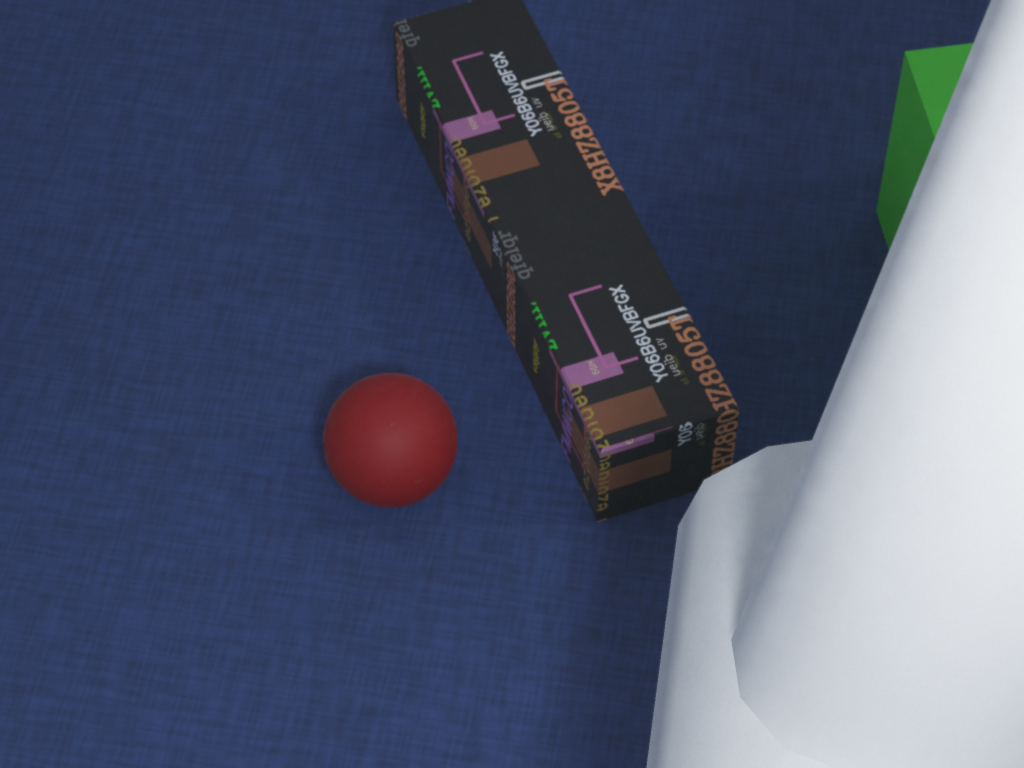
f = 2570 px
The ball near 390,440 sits 74.0 cm from the camera.
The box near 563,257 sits 77.7 cm from the camera.
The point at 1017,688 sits 45.2 cm from the camera.
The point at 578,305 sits 76.6 cm from the camera.
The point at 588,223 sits 78.5 cm from the camera.
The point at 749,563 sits 52.8 cm from the camera.
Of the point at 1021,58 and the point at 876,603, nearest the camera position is the point at 1021,58.
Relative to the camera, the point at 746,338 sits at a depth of 80.7 cm.
